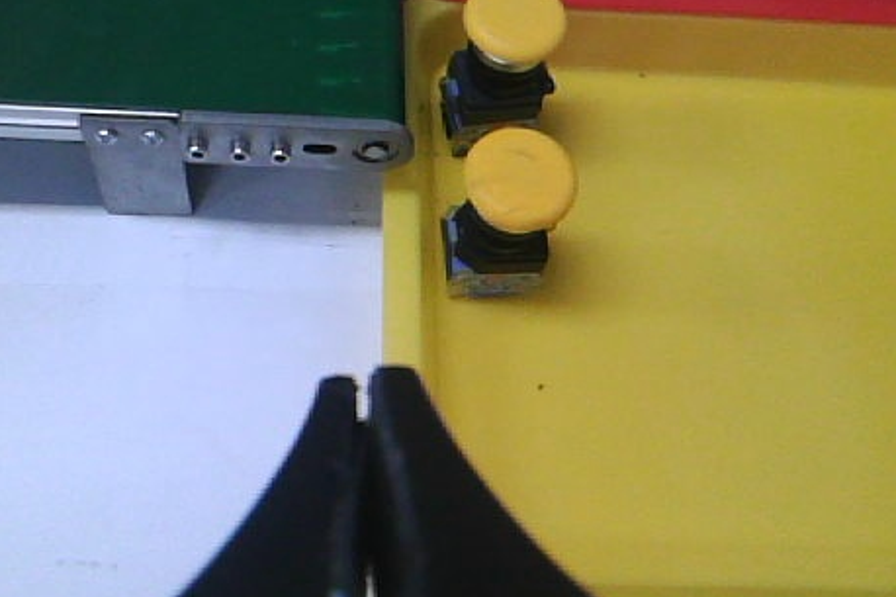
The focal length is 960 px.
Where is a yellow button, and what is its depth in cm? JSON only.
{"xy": [517, 173], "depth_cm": 31.6}
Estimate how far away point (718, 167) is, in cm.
41.1
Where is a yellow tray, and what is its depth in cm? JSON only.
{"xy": [730, 413], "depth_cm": 35.7}
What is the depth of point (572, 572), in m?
0.33
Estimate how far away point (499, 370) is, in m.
0.36
